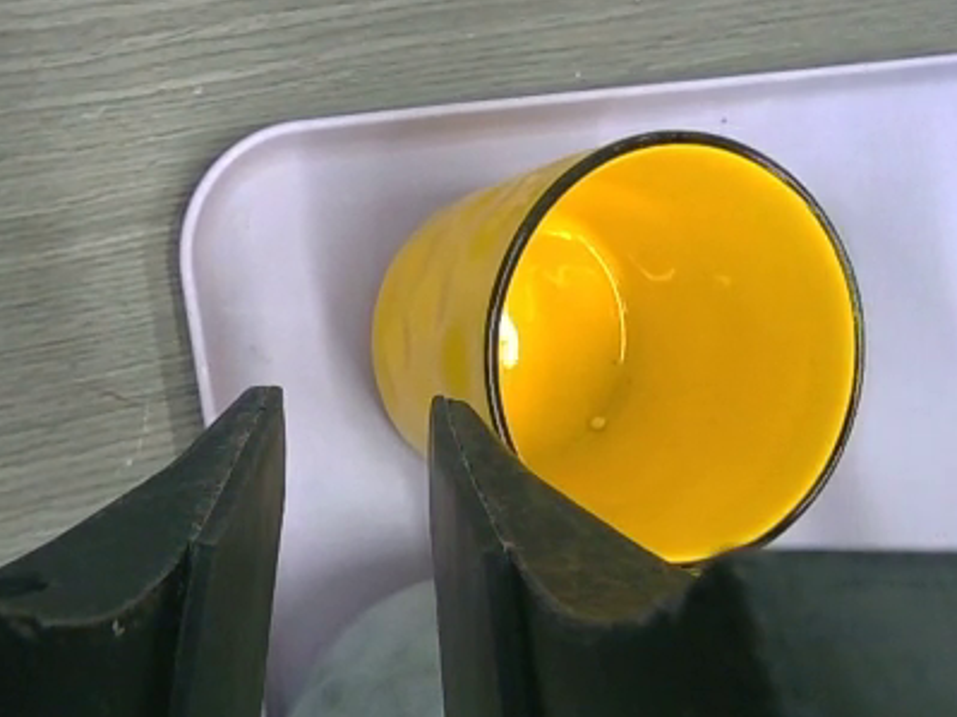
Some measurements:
| fingertip-to-yellow cup located at [639, 303] distance | 136 mm. |
| the tray located at [936, 159] lateral offset from jaws | Right by 196 mm. |
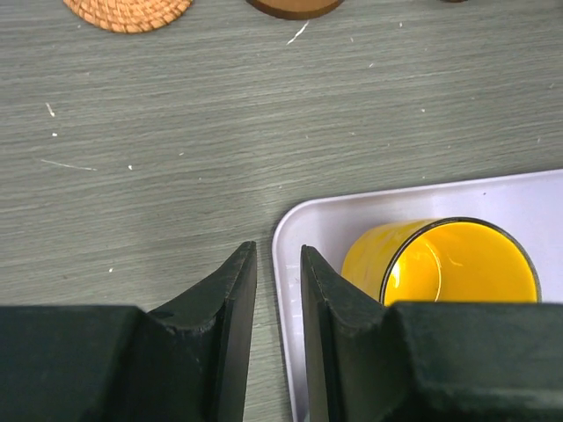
| fingertip-to-yellow cup located at [458, 258] distance | 142 mm. |
| the tray located at [522, 204] lateral offset from jaws | Right by 195 mm. |
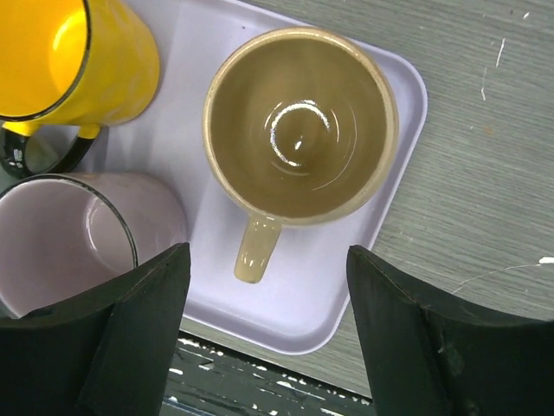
| fingertip-to-tray located at [289, 314] distance | 126 mm. |
| the yellow cup located at [95, 71] lateral offset from jaws | Left by 84 mm. |
